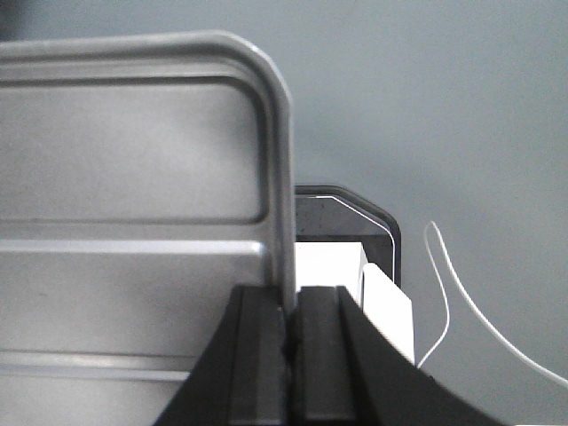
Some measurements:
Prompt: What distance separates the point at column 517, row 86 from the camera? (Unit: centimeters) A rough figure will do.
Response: 88 centimeters

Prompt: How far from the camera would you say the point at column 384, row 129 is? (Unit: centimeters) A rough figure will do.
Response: 91 centimeters

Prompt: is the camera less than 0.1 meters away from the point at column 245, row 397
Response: Yep

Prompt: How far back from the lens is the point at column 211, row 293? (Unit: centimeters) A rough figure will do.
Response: 12 centimeters

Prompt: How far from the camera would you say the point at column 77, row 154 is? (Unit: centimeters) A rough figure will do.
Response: 11 centimeters

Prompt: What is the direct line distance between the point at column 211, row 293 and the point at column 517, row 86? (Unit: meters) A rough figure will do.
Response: 0.94 meters

